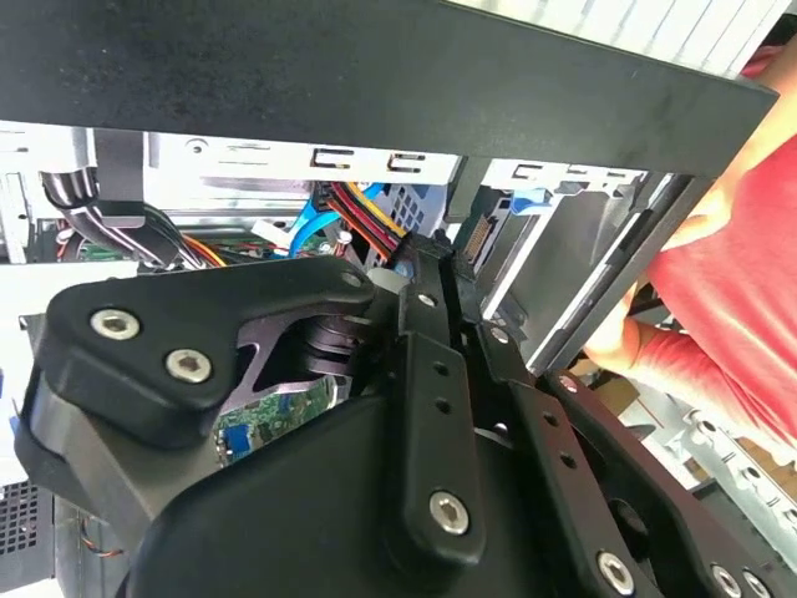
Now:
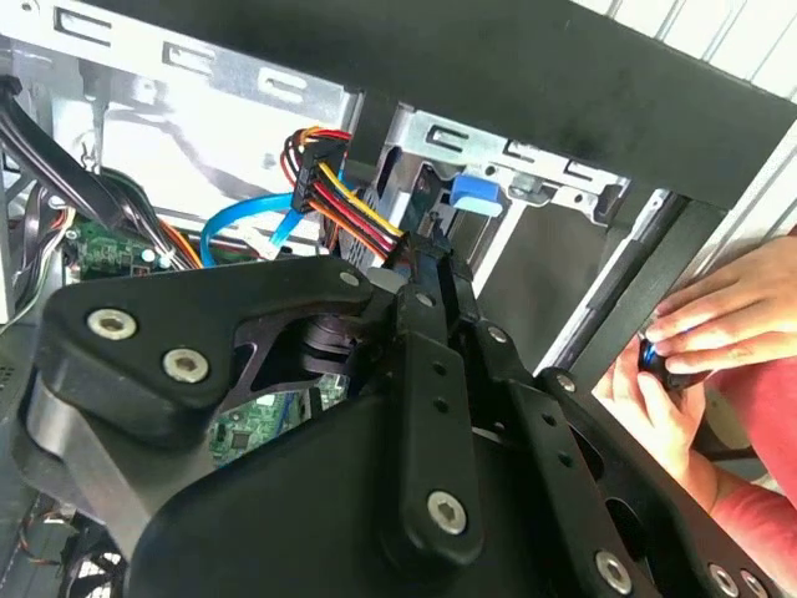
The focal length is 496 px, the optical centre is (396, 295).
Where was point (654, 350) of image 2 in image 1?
hidden
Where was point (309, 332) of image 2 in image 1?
moved
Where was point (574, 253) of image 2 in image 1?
[576, 209]
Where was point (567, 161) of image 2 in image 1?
[611, 168]
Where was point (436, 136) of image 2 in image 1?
[519, 173]
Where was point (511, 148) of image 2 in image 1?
[572, 168]
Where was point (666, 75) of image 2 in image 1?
[695, 94]
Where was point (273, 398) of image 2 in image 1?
hidden
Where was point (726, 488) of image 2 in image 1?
[647, 338]
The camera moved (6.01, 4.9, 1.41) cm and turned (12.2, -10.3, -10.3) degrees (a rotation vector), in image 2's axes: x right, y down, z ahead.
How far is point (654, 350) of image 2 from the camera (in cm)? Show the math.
In image 1: hidden, so can't triangulate
Depth by eye ~ 43.1 cm
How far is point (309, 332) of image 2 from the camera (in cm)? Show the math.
In image 1: it moved, so can't triangulate
Depth by eye ~ 11.2 cm
